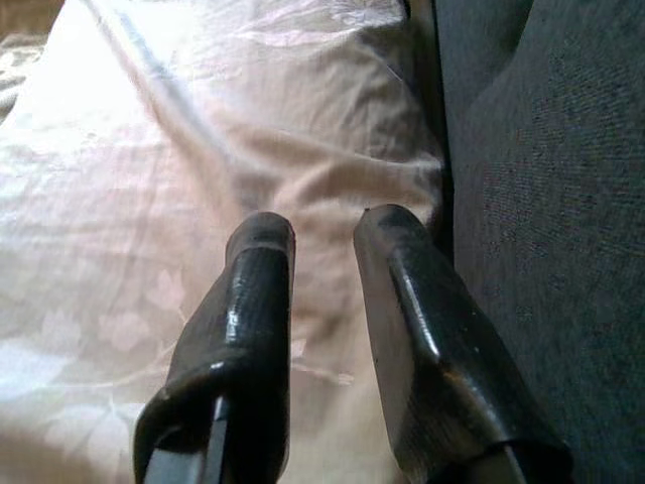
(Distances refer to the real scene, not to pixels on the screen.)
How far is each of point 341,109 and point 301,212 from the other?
88 millimetres

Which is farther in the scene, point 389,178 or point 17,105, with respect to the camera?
point 17,105

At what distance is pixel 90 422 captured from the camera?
19.0 centimetres

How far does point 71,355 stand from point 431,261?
0.205 m

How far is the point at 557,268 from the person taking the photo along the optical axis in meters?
0.130

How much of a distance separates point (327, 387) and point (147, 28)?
0.337 m

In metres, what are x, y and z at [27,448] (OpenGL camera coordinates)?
(-0.137, -0.098, -0.190)

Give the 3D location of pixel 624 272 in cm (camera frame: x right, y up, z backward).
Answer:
(7.4, -0.9, -9.9)

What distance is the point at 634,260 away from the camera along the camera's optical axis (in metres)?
0.096

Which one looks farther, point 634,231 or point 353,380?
point 353,380

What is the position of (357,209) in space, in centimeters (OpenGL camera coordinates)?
(2.0, 1.6, -23.3)

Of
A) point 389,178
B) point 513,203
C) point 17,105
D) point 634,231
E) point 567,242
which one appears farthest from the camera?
point 17,105

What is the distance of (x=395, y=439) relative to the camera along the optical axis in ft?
0.230

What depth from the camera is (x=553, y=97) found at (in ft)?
0.447

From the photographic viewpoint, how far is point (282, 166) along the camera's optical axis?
250 millimetres

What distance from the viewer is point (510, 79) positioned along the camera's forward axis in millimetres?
180

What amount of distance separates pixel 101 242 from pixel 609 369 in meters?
0.241

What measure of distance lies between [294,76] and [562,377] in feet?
0.827

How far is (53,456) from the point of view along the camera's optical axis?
0.190 m

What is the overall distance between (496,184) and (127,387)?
202 mm

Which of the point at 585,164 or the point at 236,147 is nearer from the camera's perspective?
the point at 585,164

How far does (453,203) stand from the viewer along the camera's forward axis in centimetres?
26.6

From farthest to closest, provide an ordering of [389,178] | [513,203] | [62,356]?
[389,178] → [62,356] → [513,203]
